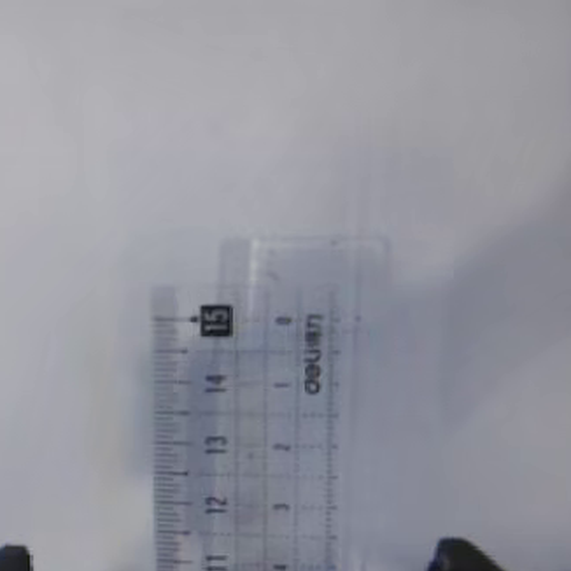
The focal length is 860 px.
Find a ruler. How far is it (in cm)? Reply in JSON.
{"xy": [254, 358], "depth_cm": 13.6}
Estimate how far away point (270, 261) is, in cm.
15.4
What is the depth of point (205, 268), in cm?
15.6
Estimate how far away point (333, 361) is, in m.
0.14
